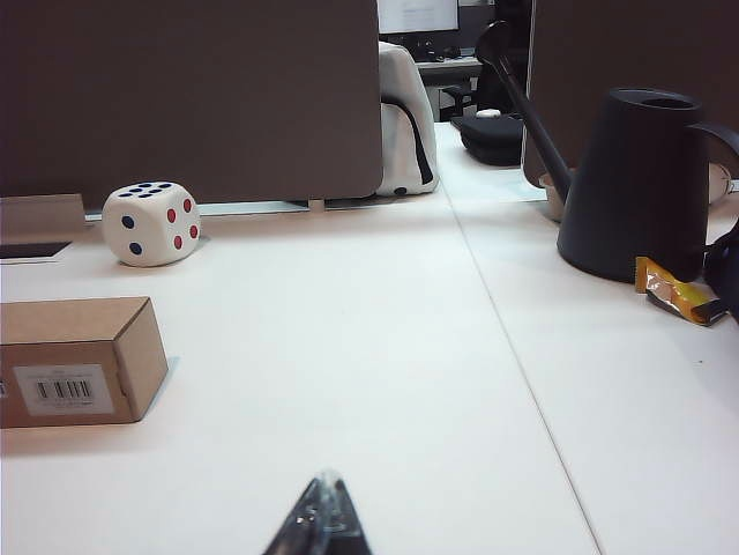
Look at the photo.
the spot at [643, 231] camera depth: 20.1 inches
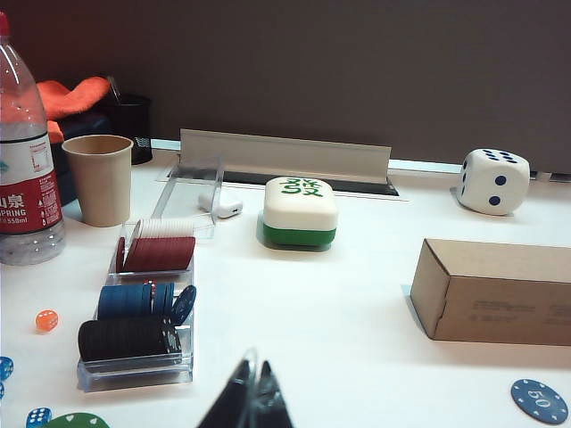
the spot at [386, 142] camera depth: 29.8 inches
